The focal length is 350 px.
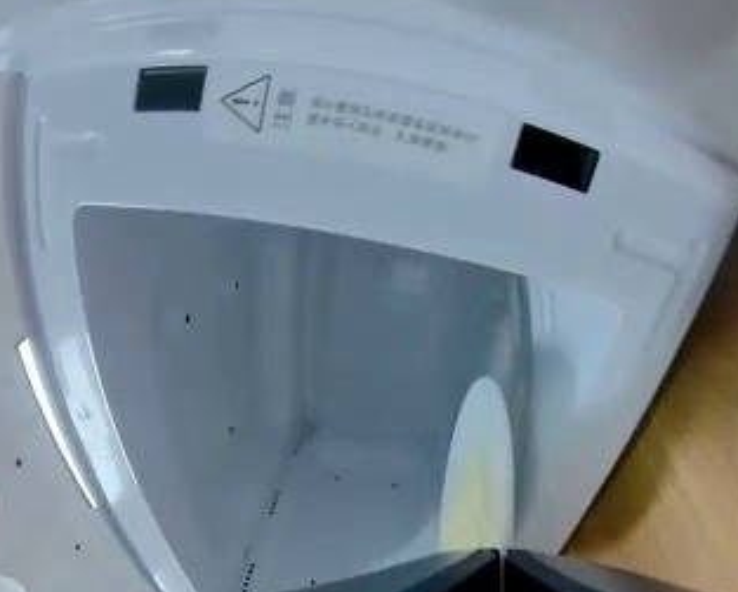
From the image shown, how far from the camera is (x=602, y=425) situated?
0.358 ft

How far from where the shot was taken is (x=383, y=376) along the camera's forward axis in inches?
15.87

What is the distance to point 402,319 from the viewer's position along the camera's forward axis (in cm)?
38.4

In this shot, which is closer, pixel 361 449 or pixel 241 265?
pixel 241 265

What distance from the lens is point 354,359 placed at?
40.5 centimetres

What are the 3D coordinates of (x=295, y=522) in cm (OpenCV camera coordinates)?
(-8.0, 19.9, 30.0)

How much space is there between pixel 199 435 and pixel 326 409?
18.9 centimetres

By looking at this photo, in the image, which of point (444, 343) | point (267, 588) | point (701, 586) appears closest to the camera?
point (701, 586)

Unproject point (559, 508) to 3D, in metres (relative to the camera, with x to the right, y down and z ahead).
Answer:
(0.081, 0.095, 0.125)

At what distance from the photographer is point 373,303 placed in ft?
1.27

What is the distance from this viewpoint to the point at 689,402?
96mm

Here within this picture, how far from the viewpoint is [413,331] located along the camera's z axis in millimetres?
383

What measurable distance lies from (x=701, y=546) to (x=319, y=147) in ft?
0.64

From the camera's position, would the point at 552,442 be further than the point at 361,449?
No

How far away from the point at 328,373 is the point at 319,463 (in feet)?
0.33

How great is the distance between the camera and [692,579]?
0.07 metres

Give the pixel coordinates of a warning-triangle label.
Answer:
(328, 112)

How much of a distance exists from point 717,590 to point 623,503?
6.6 centimetres
